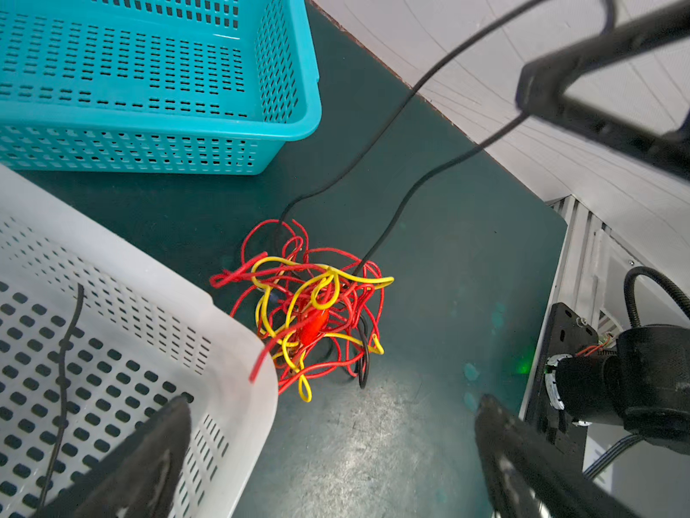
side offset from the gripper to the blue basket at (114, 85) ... left: 0.230m
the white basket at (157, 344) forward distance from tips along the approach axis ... 0.101m
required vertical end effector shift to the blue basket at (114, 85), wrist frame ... up: 0.095m
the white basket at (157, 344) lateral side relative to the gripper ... left
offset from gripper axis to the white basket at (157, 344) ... left: 0.130m / down: 0.068m
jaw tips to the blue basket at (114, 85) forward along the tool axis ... 0.284m
